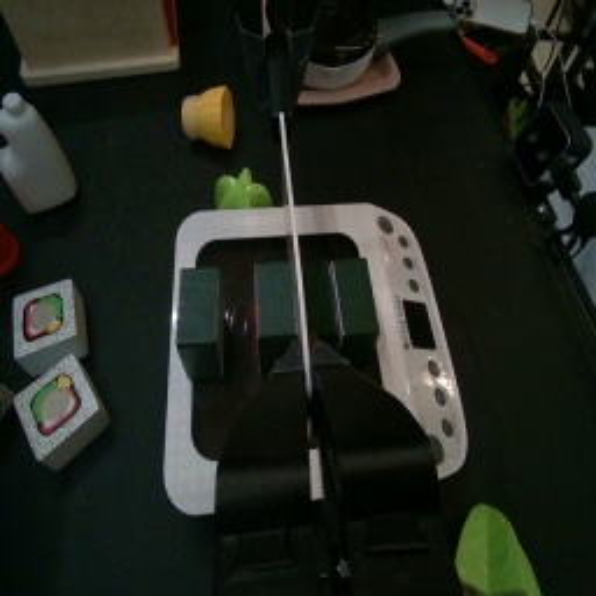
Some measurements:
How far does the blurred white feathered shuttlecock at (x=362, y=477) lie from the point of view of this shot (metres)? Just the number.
not in this picture
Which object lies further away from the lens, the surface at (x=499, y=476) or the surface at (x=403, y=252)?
surface at (x=403, y=252)
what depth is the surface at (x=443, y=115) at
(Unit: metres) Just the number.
0.406
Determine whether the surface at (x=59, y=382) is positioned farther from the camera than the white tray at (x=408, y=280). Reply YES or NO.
NO
